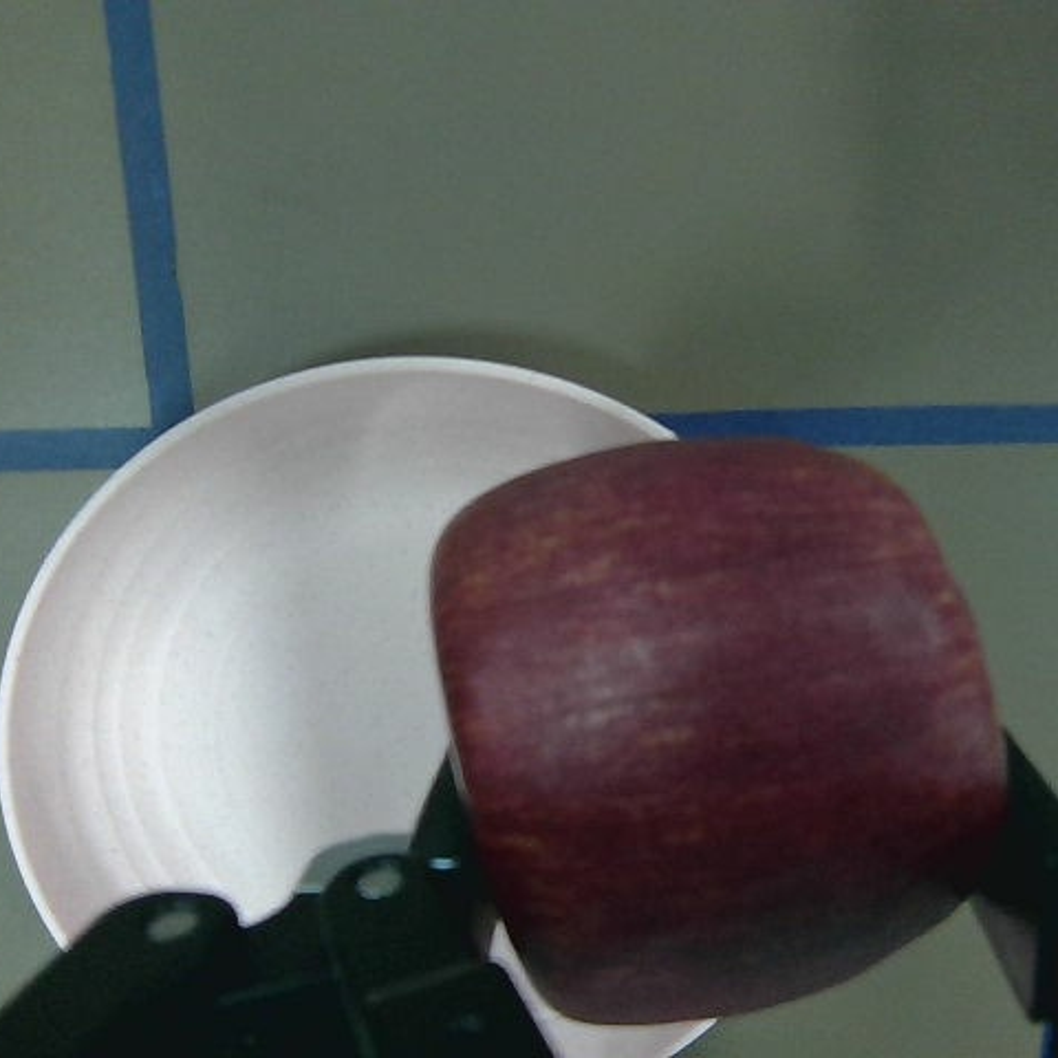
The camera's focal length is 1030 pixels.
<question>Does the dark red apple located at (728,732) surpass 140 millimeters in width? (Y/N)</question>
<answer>N</answer>
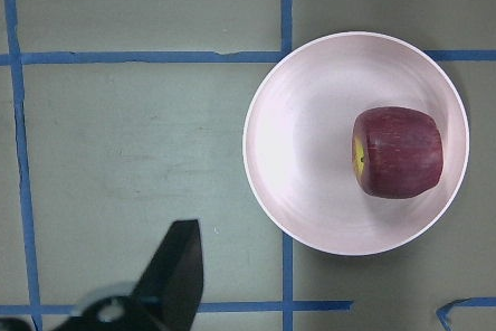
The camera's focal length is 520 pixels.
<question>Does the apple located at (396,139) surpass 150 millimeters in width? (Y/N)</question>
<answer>N</answer>
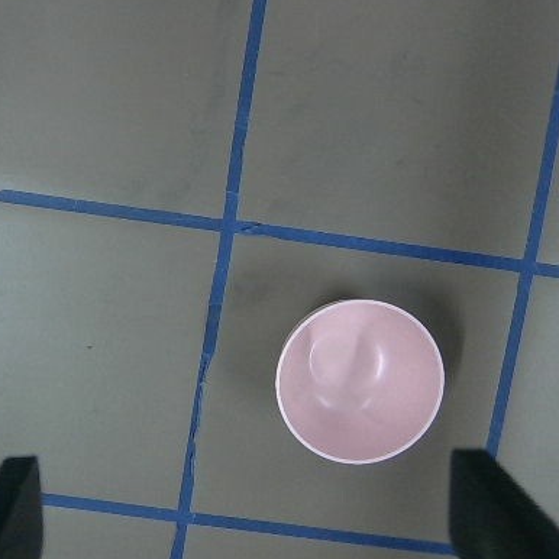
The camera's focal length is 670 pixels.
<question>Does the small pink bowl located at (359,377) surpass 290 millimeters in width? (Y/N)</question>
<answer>N</answer>
